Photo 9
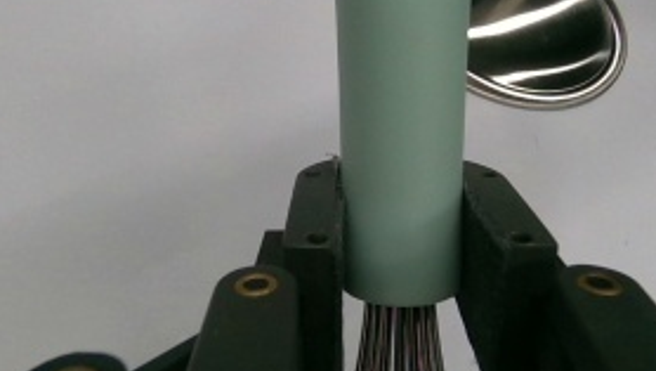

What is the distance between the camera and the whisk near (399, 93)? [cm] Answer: 8.2 centimeters.
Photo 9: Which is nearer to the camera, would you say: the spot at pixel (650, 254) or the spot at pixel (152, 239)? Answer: The spot at pixel (152, 239).
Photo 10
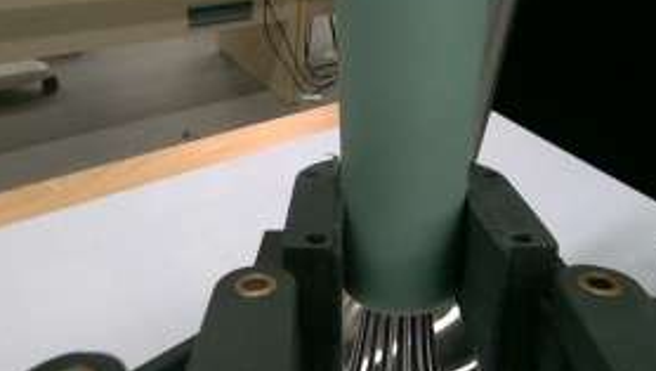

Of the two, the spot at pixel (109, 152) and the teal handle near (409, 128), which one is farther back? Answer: The spot at pixel (109, 152).
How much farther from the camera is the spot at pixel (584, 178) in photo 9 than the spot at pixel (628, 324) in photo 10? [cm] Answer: 18.2 centimeters.
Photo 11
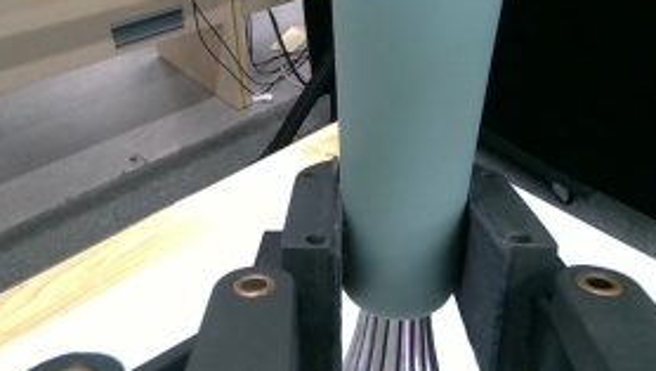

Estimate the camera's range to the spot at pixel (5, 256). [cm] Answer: 132.6 centimeters.
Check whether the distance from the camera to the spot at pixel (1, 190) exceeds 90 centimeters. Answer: Yes.
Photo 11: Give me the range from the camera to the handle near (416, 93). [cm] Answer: 7.4 centimeters.
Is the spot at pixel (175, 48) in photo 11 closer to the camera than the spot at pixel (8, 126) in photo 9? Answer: No.
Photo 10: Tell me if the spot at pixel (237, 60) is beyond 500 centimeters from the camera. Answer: No.
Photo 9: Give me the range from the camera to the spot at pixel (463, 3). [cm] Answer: 8.2 centimeters.
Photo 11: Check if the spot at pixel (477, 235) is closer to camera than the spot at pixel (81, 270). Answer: Yes.
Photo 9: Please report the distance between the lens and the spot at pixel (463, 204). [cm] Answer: 9.2 centimeters.
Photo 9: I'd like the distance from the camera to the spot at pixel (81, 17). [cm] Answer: 23.9 centimeters.
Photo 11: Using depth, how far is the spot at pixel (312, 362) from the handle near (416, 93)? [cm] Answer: 4.5 centimeters.
